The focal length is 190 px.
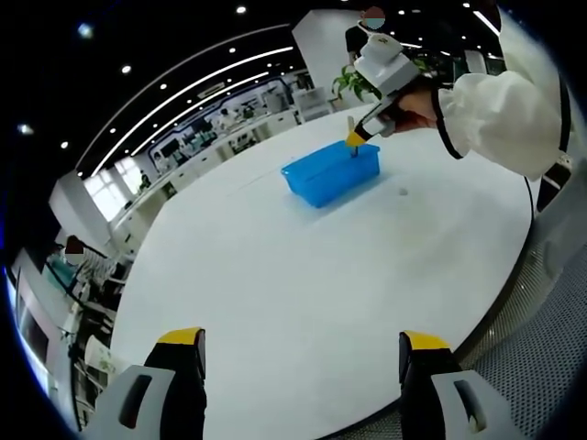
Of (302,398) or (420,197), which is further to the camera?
(420,197)

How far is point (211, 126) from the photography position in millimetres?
4224

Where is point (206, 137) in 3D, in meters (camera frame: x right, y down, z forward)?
(-2.681, -2.736, 4.297)

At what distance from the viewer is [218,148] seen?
7.990ft

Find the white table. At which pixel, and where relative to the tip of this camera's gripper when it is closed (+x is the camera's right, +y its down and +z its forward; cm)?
[276,276], offset (-4.1, -0.8, 13.4)

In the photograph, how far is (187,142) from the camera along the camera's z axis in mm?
4169

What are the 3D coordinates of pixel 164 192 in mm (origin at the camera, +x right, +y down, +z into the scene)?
(-2823, -927, 3081)

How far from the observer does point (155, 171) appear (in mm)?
4057

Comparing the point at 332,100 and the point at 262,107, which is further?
the point at 262,107

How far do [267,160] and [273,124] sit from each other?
2197 mm

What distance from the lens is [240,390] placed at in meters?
0.15

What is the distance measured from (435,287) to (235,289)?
25.1 centimetres

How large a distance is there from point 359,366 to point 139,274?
607 millimetres

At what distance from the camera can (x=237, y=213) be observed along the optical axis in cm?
42.2

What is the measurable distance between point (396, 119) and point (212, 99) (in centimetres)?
585.7

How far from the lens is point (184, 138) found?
13.452 ft

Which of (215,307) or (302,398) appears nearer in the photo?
(302,398)

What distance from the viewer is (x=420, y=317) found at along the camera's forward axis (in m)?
0.15
